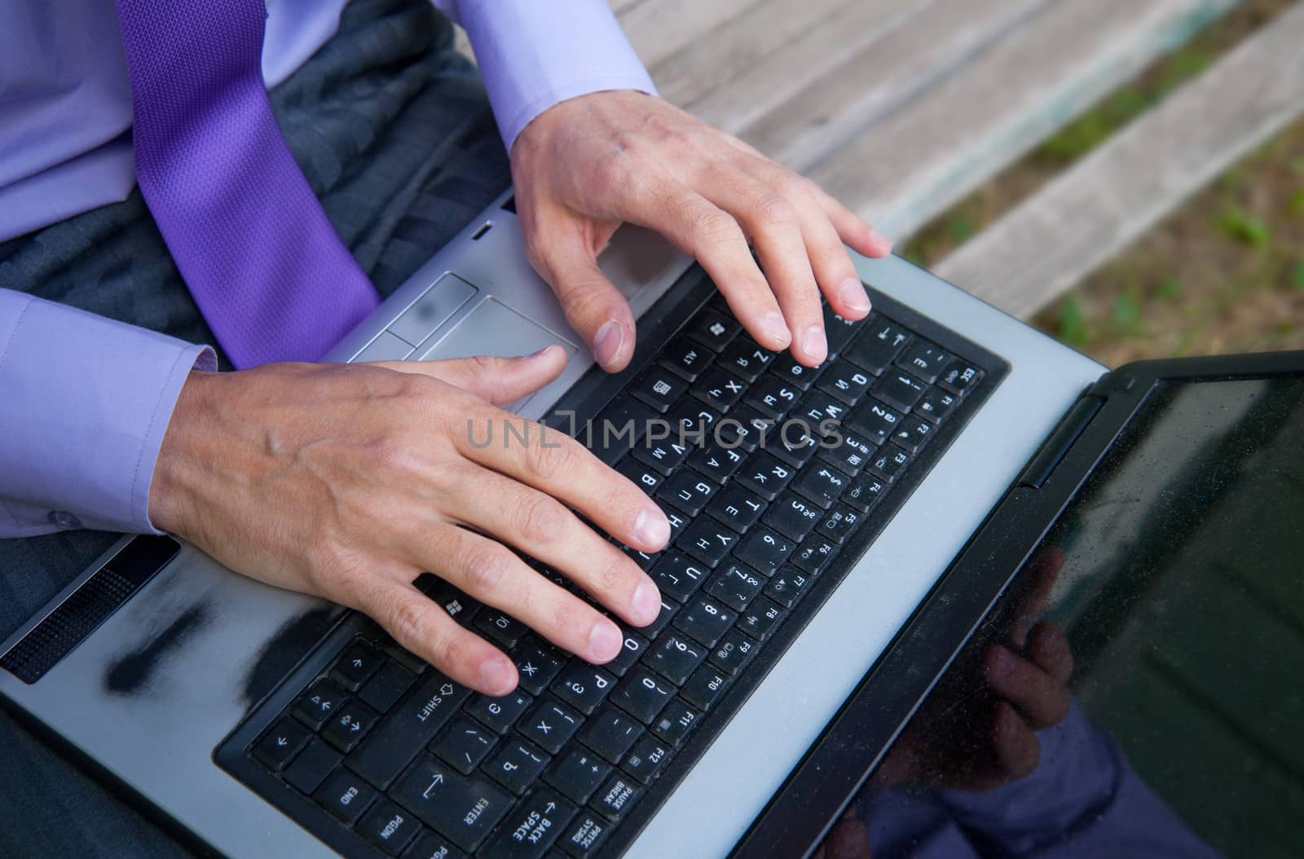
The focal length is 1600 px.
From the lens, the touchpad is about 0.614 m away.
Comparing how far the spot at pixel (x=522, y=45) and the black key at pixel (x=407, y=729) are from the camera, the farther is the spot at pixel (x=522, y=45).
The photo places the spot at pixel (x=649, y=161) at a depth of 0.621 m.
The spot at pixel (x=828, y=363) appears at a camera distance of 0.601 m.
The z-distance from the camera to the spot at pixel (x=8, y=666) is 0.538 m.
The straight-line distance between the touchpad at pixel (x=493, y=335) and the black key at pixel (x=407, y=729) is 0.162 m.
